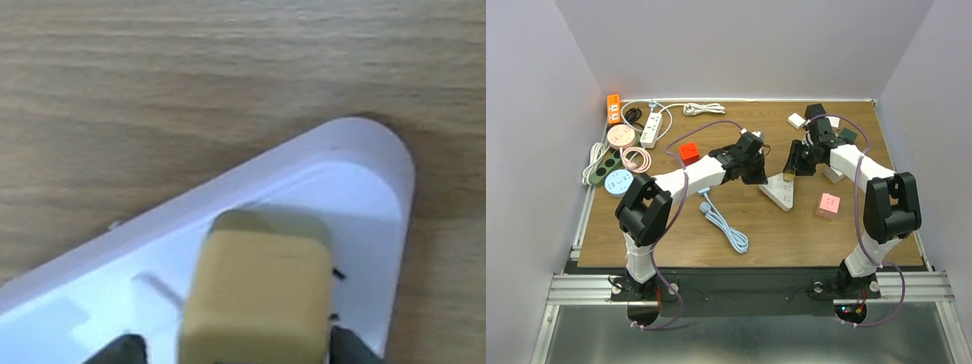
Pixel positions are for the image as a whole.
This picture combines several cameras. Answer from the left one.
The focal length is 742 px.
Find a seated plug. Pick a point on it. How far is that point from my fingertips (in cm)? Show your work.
Where the fingertips would meet: at (235, 347), depth ≈ 14.9 cm
Seated plug: at (254, 295), depth ≈ 13.5 cm
Ahead = object depth − fingertip depth = 13.5 − 14.9 = -1.4 cm
Right of the fingertips ≈ 0.4 cm
Down from the fingertips ≈ -1.1 cm
Distance = √(ahead² + right² + down²) = √((-1.4)² + 0.4² + (-1.1)²) = 1.8 cm
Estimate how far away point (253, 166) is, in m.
0.173
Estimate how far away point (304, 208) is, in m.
0.157
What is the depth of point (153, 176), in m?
0.214
